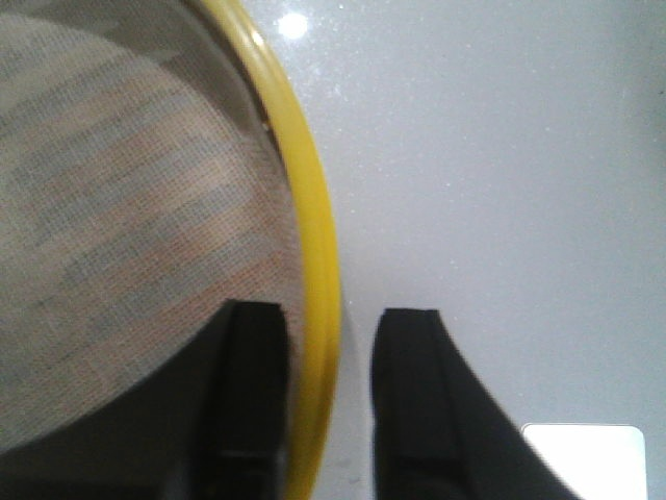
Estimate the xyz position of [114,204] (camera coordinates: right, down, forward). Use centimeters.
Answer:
(-6.3, -0.6, 14.7)

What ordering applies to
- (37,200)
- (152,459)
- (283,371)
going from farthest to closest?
(37,200)
(283,371)
(152,459)

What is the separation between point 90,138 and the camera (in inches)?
5.81

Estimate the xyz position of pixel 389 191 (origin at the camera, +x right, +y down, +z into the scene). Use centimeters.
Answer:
(1.9, -1.2, 17.2)

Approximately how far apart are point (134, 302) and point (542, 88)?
14.9 cm

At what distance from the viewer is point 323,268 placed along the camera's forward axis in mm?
120

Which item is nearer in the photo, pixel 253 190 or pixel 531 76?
pixel 253 190

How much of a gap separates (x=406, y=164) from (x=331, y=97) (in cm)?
3.5

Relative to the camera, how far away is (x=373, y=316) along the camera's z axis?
166 millimetres

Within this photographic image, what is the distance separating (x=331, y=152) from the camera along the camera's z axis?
173 millimetres

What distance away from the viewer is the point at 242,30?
0.12 meters

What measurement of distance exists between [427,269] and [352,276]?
0.03m

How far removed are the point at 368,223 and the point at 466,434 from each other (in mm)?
98

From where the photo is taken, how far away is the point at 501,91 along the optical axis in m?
0.18

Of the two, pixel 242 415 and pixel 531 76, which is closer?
pixel 242 415

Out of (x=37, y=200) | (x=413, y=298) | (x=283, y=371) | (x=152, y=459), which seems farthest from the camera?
(x=413, y=298)

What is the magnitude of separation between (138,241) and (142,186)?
1.6 cm

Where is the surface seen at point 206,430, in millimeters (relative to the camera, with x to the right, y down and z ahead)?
(-19, 30, 75)

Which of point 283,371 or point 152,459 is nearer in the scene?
point 152,459

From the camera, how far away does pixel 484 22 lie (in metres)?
0.18

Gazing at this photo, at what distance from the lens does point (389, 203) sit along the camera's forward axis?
17.1 centimetres

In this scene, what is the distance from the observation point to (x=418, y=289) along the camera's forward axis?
0.17 metres

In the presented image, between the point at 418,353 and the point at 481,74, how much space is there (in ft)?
0.38
